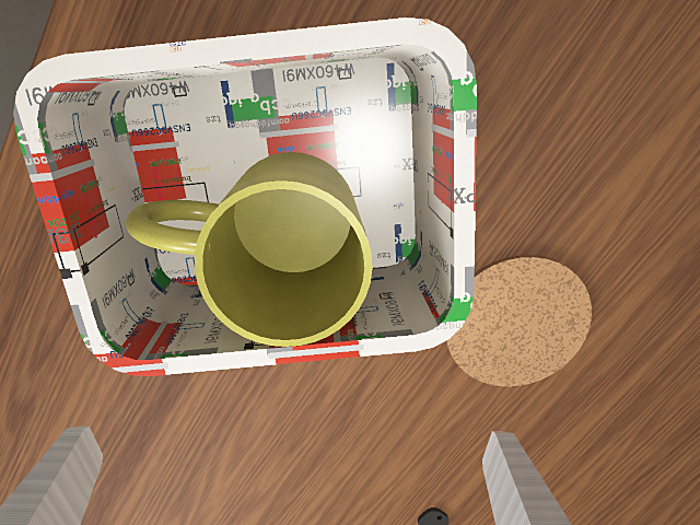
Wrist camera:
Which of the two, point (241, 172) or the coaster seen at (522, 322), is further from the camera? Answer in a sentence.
It's the coaster seen at (522, 322).
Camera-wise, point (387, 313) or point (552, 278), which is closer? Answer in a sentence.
Pretty sure it's point (387, 313).
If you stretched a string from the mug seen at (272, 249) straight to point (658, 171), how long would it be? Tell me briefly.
approx 211mm
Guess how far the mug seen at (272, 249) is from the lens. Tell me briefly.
Maybe 255mm.
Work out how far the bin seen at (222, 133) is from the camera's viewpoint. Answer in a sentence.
It's 236mm away.
